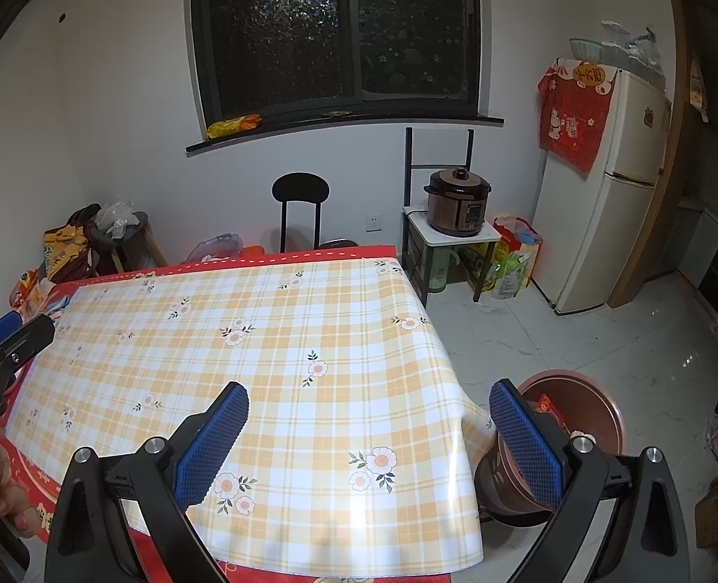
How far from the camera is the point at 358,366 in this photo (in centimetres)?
45.8

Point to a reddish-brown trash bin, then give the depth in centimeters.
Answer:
(591, 411), 40.5 centimeters

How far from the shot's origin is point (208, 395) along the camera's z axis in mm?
424

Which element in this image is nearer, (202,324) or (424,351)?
(424,351)

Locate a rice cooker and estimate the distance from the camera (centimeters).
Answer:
(457, 202), 116.3 centimeters

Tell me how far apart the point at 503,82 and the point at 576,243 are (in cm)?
92.0

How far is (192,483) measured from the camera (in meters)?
0.06

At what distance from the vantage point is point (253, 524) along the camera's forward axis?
0.27 meters

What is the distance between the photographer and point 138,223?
3.665ft

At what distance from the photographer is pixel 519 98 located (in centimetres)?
119.4

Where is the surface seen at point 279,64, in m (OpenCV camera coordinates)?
(-0.382, -1.070, 1.076)

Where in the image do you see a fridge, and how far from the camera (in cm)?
(611,192), 92.2 cm

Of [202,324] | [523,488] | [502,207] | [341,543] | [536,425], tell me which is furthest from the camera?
[502,207]

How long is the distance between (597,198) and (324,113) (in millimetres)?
1341

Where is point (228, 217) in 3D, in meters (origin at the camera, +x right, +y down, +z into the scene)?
(-0.675, -0.382, 1.415)

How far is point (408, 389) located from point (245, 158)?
1.28 meters

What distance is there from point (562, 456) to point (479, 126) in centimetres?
164.6

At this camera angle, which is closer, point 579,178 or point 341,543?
point 341,543

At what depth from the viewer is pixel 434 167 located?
1.44 m

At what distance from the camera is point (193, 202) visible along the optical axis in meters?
1.31
